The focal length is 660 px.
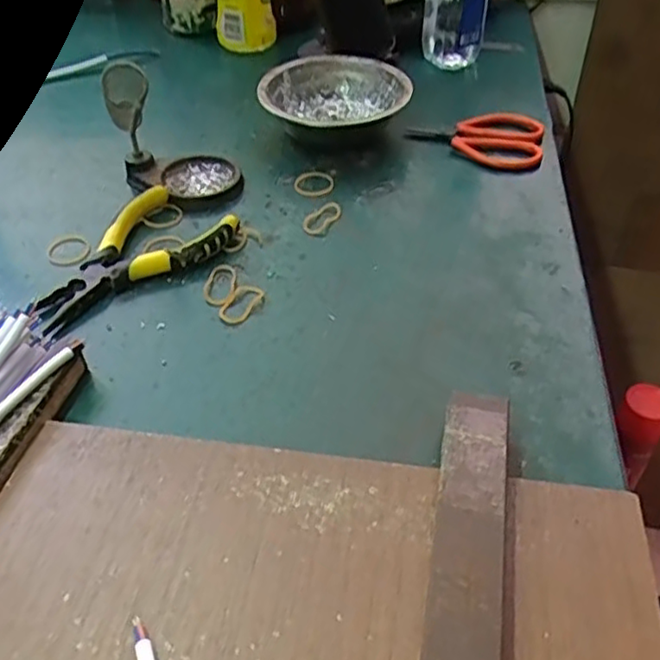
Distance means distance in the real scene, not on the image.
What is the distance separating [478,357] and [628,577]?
14.3 centimetres

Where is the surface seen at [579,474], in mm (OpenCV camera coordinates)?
(124, 72, 328)

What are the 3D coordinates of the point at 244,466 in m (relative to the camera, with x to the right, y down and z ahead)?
(-0.042, 0.067, 0.326)

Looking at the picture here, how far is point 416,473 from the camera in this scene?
32.1cm

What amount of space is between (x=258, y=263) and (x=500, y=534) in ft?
0.813

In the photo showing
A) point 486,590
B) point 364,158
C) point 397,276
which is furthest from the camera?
point 364,158

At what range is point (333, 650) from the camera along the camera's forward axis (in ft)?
0.865

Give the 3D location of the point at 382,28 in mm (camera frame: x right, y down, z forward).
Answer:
(51, -294, 642)

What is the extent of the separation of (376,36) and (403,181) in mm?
210

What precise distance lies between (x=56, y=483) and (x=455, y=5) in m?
0.542

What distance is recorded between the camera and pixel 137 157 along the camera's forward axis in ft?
1.686

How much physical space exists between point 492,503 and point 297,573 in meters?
0.091

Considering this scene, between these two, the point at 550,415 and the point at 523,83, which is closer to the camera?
the point at 550,415

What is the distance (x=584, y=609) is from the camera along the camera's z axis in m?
0.273

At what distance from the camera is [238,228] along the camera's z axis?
464 mm

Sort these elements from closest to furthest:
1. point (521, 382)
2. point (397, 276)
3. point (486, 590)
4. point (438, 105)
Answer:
1. point (486, 590)
2. point (521, 382)
3. point (397, 276)
4. point (438, 105)

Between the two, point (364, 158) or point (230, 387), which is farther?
point (364, 158)

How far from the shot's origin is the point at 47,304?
1.384 ft

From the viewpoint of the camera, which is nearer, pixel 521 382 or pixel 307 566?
pixel 307 566

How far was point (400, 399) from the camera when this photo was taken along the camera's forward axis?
1.203ft

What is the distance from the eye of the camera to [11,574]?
0.941 ft

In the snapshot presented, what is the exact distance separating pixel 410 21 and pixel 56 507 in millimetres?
555

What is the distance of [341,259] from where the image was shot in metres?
0.453
